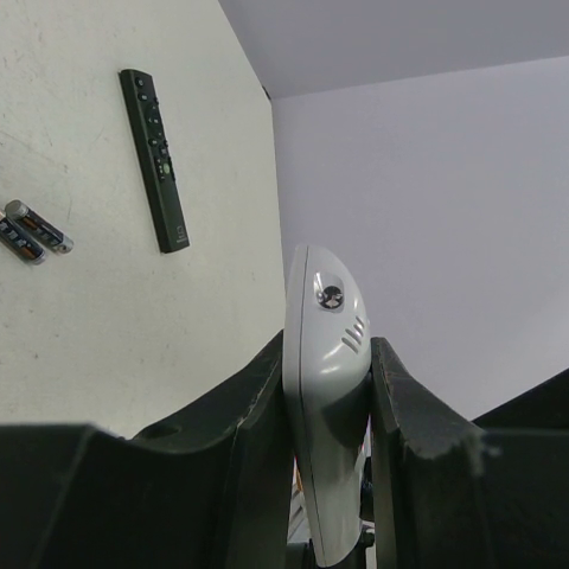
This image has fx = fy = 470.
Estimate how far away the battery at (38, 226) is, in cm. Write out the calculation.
Actual size ≈ 4.2 cm
Edge pixels: (7, 204), (70, 250)
Apparent size = √((70 − 7)² + (250 − 204)²) = 78 px
Depth = focal length × actual size ÷ apparent size = 470 × 4.2 ÷ 78 = 25.3 cm
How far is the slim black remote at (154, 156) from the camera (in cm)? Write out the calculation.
Actual size ≈ 14.8 cm
Edge pixels: (134, 71), (176, 249)
Apparent size = √((176 − 134)² + (249 − 71)²) = 183 px
Depth = focal length × actual size ÷ apparent size = 470 × 14.8 ÷ 183 = 38.0 cm
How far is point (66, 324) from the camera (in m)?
0.280
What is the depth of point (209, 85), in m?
0.573
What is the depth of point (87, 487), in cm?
3.6
